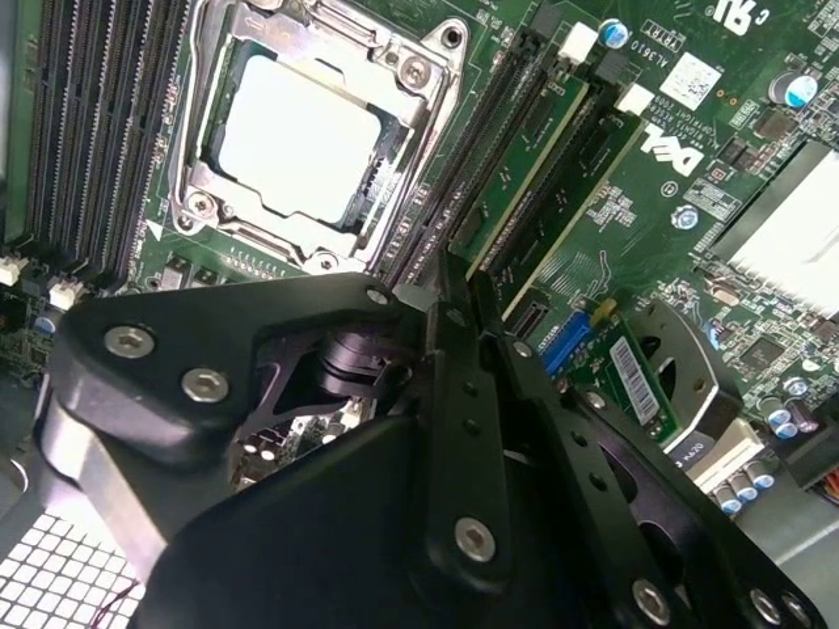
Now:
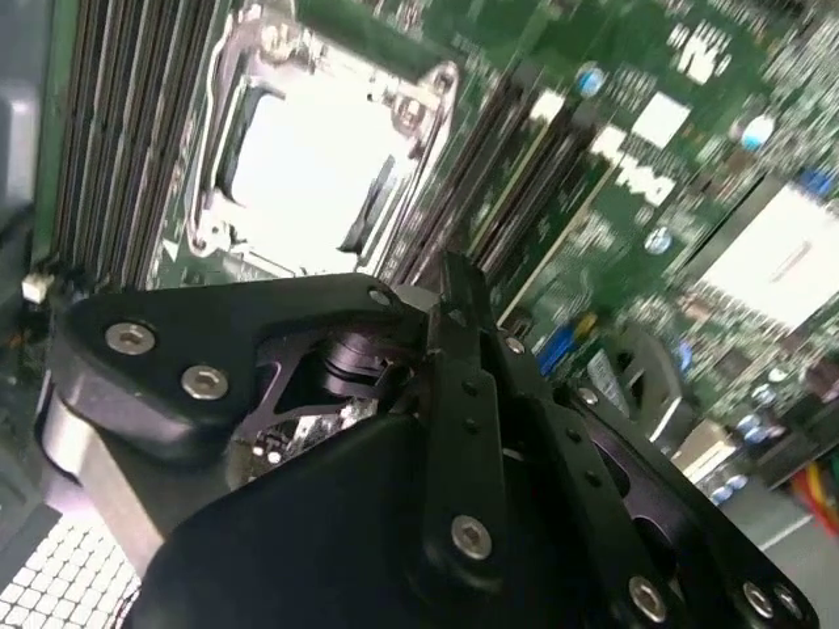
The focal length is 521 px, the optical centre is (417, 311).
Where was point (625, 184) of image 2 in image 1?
[650, 153]
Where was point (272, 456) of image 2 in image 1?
[265, 454]
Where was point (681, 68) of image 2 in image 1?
[716, 18]
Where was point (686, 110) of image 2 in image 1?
[719, 69]
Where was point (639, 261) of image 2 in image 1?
[663, 239]
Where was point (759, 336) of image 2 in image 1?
[792, 322]
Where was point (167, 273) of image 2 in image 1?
[151, 255]
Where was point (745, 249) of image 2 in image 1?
[782, 224]
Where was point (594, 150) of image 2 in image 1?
[617, 114]
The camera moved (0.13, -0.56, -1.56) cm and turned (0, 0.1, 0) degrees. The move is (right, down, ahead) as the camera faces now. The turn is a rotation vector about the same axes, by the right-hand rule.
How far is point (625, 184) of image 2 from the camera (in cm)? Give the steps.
Same point in image 1: (650, 153)
Lens distortion: small
Corrected for the turn = (650, 153) rotated by (0, -0.1, 0) degrees = (649, 153)
Parallax in y = 153 − 184 = -31 px
Pixels from centre = 153 − 311 = -158 px
Depth = (focal length × move down − pixels from centre × move ahead) / parallax = (521 × (-0.56) − (-158) × (-1.56)) / (-31) = (-291.76 − 246.48) / (-31) = -538.24 / (-31) = 17.4 cm
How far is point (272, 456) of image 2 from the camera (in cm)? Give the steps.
Same point in image 1: (265, 454)
Lens distortion: small
Corrected for the turn = (265, 454) rotated by (0, -0.1, 0) degrees = (264, 454)
Parallax in x = 264 − 272 = -8 px, too small to triangulate
Depth by eye ≈ 24.1 cm
